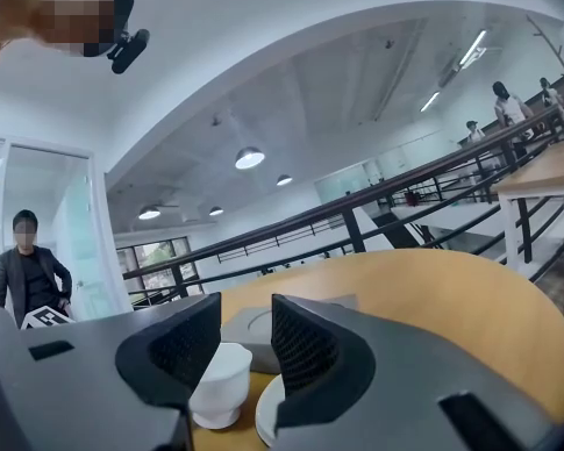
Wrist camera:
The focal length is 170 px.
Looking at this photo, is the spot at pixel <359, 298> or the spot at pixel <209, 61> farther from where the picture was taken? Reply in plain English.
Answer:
The spot at pixel <209, 61> is further.
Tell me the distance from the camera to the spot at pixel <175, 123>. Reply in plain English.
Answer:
Somewhere near 1.21 m.
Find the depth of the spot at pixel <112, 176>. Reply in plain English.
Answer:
It's 1.38 m away.
